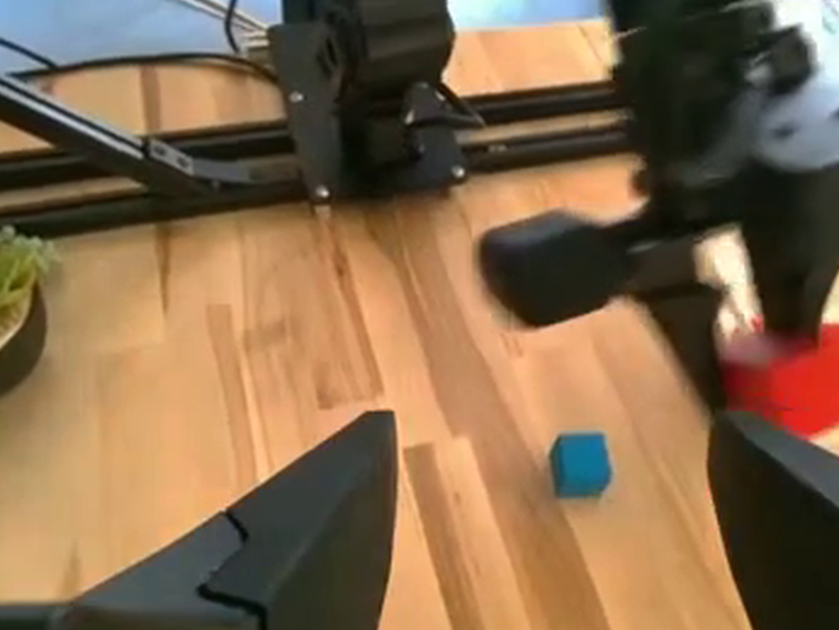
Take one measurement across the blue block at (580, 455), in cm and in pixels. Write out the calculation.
Actual size ≈ 3.7 cm
Opposite edges: (580, 434), (580, 495)
Size in pixels = 495 - 434 = 61 px
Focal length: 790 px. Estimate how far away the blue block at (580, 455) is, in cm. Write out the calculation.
Distance = focal length · actual size / size in pixels = 790 · 3.7 / 61 = 47.9 cm
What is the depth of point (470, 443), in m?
0.51
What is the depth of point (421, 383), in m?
0.53
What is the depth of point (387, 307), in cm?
56.6
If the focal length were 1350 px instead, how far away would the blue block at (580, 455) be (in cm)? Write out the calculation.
Distance = focal length · actual size / size in pixels = 1350 · 3.7 / 61 = 81.9 cm
